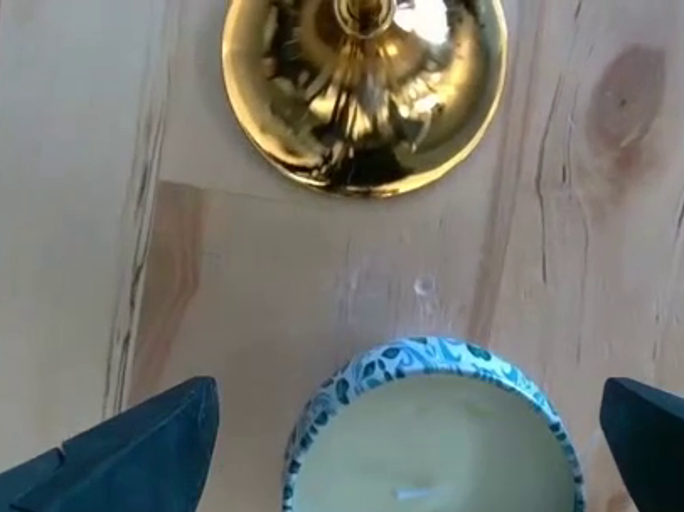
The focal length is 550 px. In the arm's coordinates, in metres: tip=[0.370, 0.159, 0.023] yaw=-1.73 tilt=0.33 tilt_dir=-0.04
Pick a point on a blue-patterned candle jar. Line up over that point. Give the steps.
Blue-patterned candle jar: pixel (430, 469)
Where the gripper would land: (422, 396)
Gap right in the picture ≈ 0.002 m
Gap up in the picture ≈ -0.016 m
Picture right, in the arm's axes = (cos(yaw), sin(yaw)) = (cos(-1.73), sin(-1.73)) = (-0.159, -0.987)
Picture up, in the arm's axes = (-sin(yaw), cos(yaw)) = (0.987, -0.159)
Move = gap right * picture right + gap up * picture up = 0.002 * (-0.159, -0.987) + (-0.016) * (0.987, -0.159) = (-0.016, 0.001) m
Target = tip + move = (0.370, 0.159) + (-0.016, 0.001) = (0.354, 0.160) m
Distance to move = sqrt((-0.016)^2 + 0.001^2) = 0.016 m
Lined up before the move (within 0.02 m)? 0.016 < 0.02, so yes
